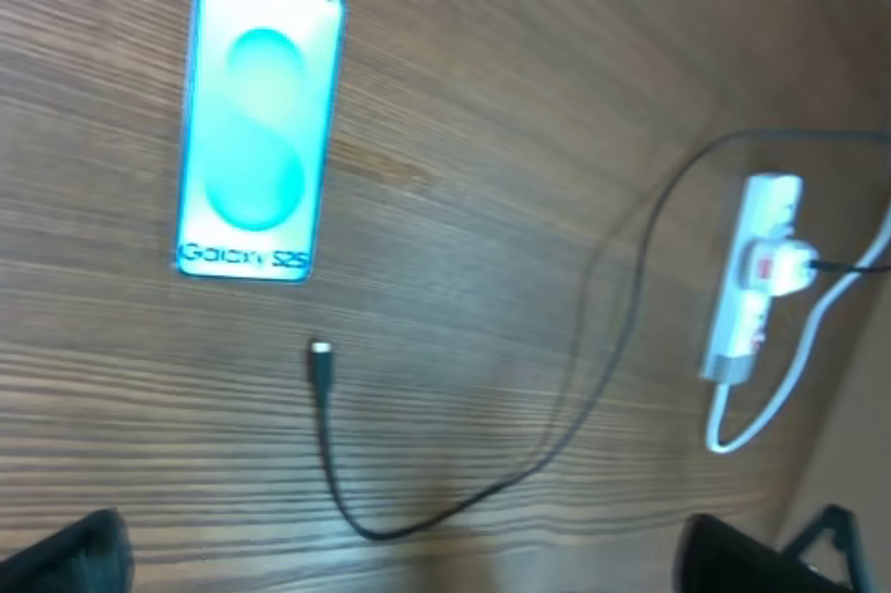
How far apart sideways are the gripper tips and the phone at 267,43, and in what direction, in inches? left by 2.7 inches
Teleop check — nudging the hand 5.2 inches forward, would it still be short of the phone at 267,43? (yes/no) yes
